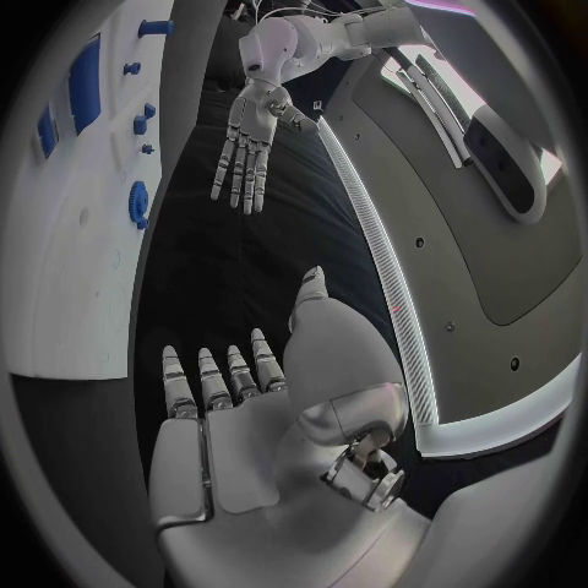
Input: depth of the point at (407, 164)
Output: About 1.223 m
Input: I'm wondering how far the point at (156, 168) is from the point at (152, 192).
Output: About 0.047 m
Input: At what distance from the camera does the point at (157, 181) appear?
Output: About 0.289 m
Input: Are the camera and the point at (156, 168) separated by more than 0.1 m?
Output: Yes
Input: Is the point at (415, 173) nearer than 0.6 m to the camera or not?
Output: No
Input: is the point at (152, 192) further away than 0.2 m from cam
Output: Yes
